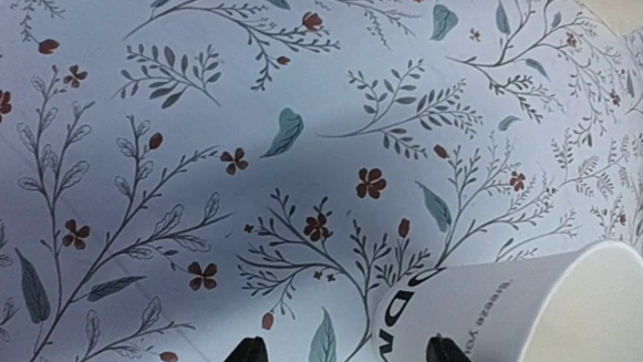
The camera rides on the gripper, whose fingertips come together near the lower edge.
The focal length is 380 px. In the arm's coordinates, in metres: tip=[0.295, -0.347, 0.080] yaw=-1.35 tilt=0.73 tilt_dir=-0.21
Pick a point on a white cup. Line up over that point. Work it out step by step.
White cup: pixel (560, 328)
Where the gripper would land: (288, 309)
Gap right in the picture ≈ 0.091 m
Gap up in the picture ≈ -0.007 m
Picture right, in the arm's axes = (cos(yaw), sin(yaw)) = (cos(-1.35), sin(-1.35)) = (0.219, -0.976)
Picture up, in the arm's axes = (-sin(yaw), cos(yaw)) = (0.976, 0.219)
Move = gap right × picture right + gap up × picture up = 0.091 × (0.219, -0.976) + (-0.007) × (0.976, 0.219) = (0.013, -0.090) m
Goal = tip + move = (0.295, -0.347) + (0.013, -0.090) = (0.308, -0.437) m
Length of the move = √(0.013² + (-0.090)²) = 0.091 m
Lined up to begin with (within 0.02 m)? 0.091 ≥ 0.02, so no
